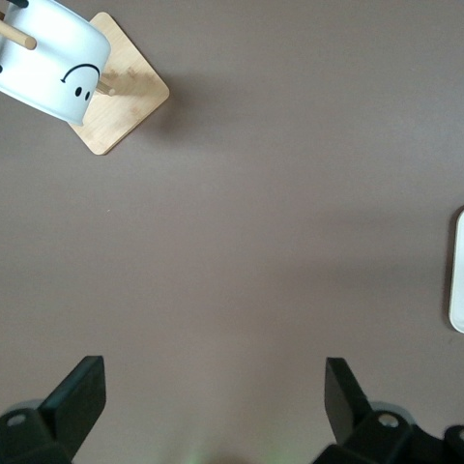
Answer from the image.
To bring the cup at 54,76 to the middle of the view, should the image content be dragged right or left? right
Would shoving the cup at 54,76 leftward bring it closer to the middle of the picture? no
